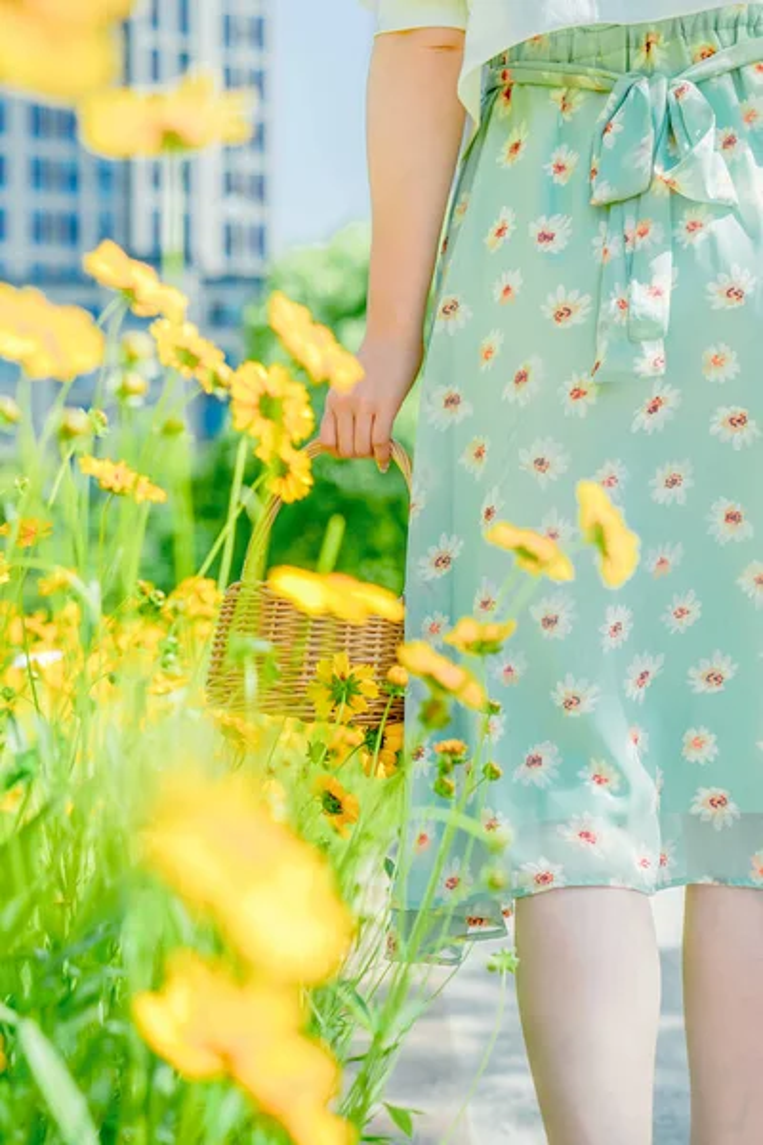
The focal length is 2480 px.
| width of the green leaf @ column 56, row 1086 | 1 cm |
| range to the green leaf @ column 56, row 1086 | 88 cm |
